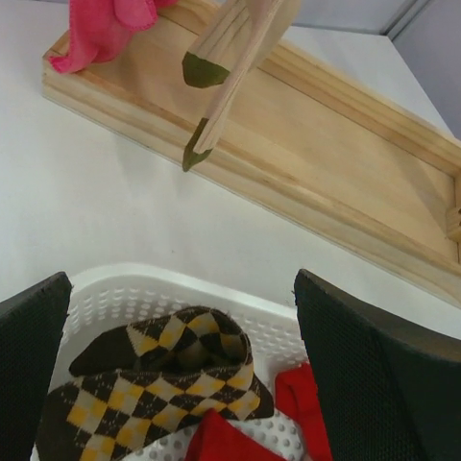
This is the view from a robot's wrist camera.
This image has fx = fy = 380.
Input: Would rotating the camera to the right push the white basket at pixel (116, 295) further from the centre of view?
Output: Yes.
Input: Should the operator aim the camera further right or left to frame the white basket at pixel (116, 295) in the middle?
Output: Left.
